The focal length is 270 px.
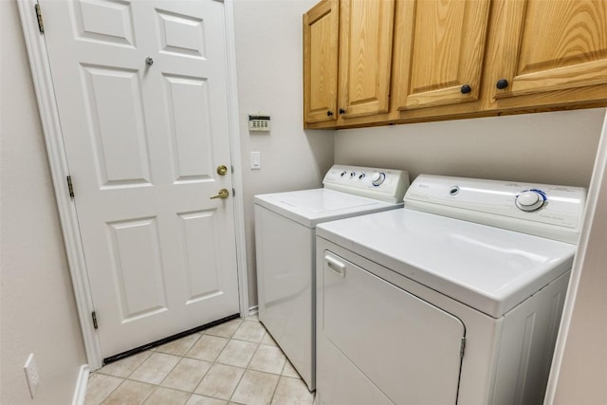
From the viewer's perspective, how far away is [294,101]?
6.43 feet

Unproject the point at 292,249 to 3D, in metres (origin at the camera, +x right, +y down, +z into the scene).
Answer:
(-0.06, 0.25, 1.39)

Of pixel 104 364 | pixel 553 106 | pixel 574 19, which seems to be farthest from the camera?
pixel 104 364

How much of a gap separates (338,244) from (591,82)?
889mm

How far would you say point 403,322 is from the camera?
793 millimetres

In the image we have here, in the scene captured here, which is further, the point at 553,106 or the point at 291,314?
the point at 291,314

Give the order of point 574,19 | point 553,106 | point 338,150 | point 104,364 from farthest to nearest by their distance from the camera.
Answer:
point 338,150 > point 104,364 > point 553,106 > point 574,19

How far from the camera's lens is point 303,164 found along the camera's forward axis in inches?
82.3

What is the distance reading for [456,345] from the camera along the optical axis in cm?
66

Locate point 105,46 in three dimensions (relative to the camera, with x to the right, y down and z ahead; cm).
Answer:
(-102, -81, 137)

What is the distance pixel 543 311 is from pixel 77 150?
2030mm

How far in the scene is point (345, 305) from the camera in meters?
1.03

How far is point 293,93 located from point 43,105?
1390 millimetres

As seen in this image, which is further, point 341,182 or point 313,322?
point 341,182

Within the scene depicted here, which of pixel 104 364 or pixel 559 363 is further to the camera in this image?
pixel 104 364

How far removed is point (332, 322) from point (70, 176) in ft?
4.95

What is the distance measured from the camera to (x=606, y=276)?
454mm

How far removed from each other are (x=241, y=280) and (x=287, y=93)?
4.62 feet

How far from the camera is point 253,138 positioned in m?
1.87

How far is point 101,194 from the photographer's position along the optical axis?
148cm

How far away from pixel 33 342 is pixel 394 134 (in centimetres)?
202

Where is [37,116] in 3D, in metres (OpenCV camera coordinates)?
(-1.26, -0.41, 1.27)

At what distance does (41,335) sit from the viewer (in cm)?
108
